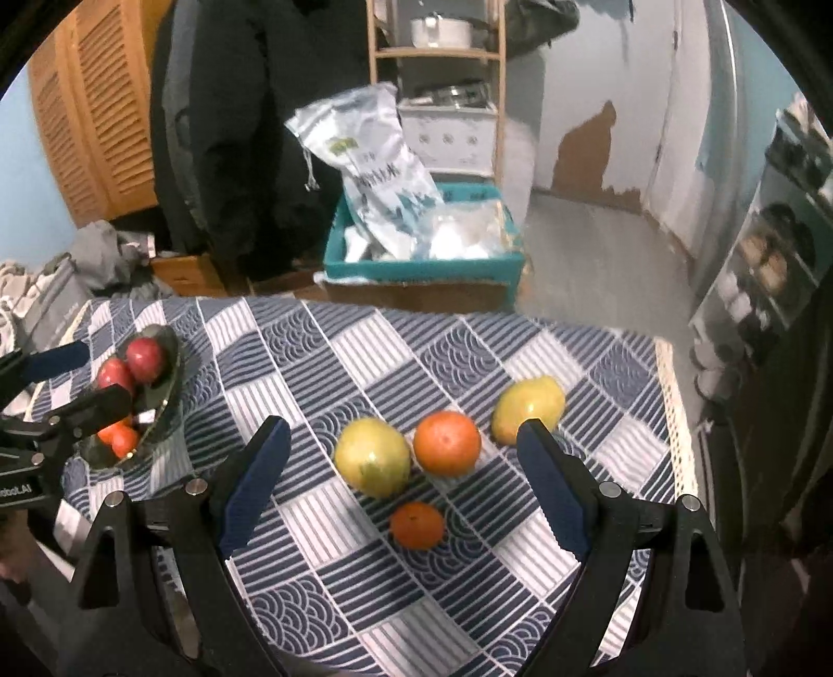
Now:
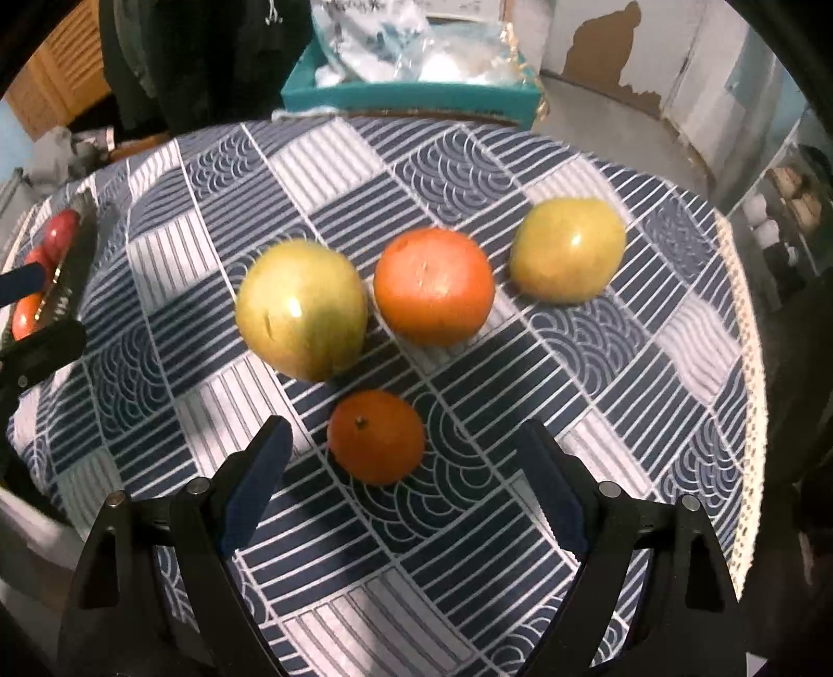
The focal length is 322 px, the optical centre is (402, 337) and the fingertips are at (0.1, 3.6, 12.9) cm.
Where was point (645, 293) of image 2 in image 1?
[588, 424]
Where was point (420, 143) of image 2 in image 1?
[436, 337]
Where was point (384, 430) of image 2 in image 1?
[423, 521]
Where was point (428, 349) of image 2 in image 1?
[444, 478]
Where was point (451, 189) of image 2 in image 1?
[456, 370]
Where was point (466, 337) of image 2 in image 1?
[466, 471]
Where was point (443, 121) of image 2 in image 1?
[450, 316]
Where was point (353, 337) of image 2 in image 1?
[404, 473]
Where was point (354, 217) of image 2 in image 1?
[395, 392]
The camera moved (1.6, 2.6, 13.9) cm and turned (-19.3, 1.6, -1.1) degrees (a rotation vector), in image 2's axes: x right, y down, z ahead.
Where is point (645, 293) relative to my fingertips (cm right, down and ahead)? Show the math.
In image 1: (588, 424)
Lens distortion: too large to triangulate
Depth by eye ≈ 18.9 cm
Right of the camera ≈ 18.2 cm
Down from the camera ≈ -3.3 cm
From the fingertips = (right, down, depth) - fingertips = (18.2, -3.3, 18.9) - (0.1, 3.6, 12.9) = (18.1, -6.9, 6.0) cm
Between the fingers? no
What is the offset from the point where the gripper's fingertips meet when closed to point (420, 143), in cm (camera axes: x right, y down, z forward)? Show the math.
In image 1: (436, 337)
Lens distortion: too large to triangulate
Depth by eye ≈ 22.0 cm
Right of the camera ≈ 1.4 cm
Down from the camera ≈ -15.2 cm
From the fingertips = (right, down, depth) - fingertips = (1.4, -15.2, 22.0) - (0.1, 3.6, 12.9) = (1.3, -18.8, 9.1) cm
Between the fingers? no
